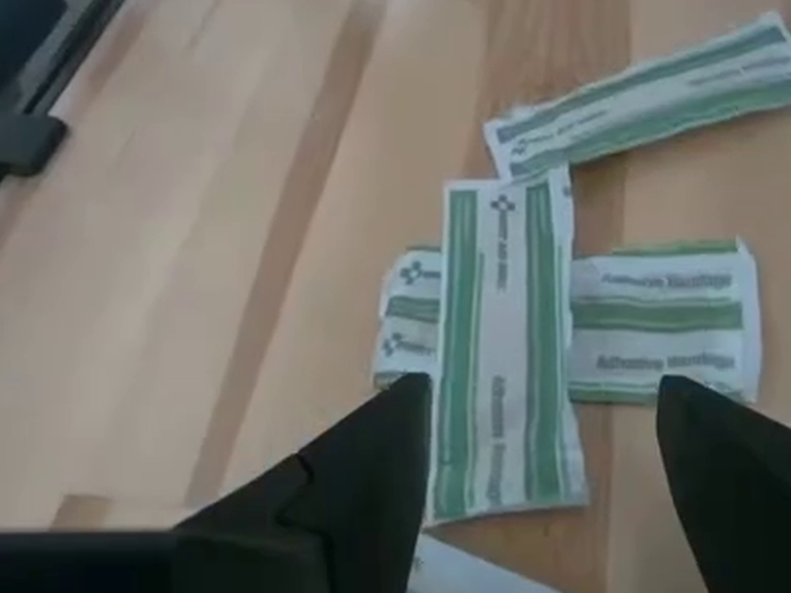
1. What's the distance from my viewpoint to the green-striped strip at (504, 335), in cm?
Its depth is about 14.9 cm.
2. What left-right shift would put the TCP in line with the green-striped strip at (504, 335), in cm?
0.6 cm left, roughly.
